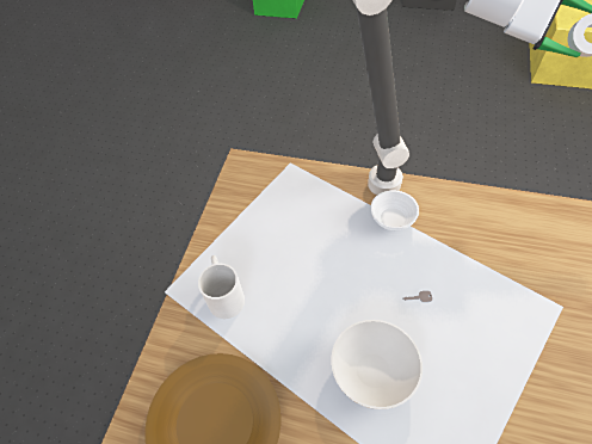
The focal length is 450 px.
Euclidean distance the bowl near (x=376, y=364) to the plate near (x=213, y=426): 28.5 cm
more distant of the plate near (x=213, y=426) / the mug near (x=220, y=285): the mug
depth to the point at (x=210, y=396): 72.6 cm
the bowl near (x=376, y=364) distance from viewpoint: 74.5 cm
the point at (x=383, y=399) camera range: 70.4 cm
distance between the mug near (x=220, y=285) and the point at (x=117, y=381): 77.9 cm
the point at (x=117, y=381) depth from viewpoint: 137.1 cm
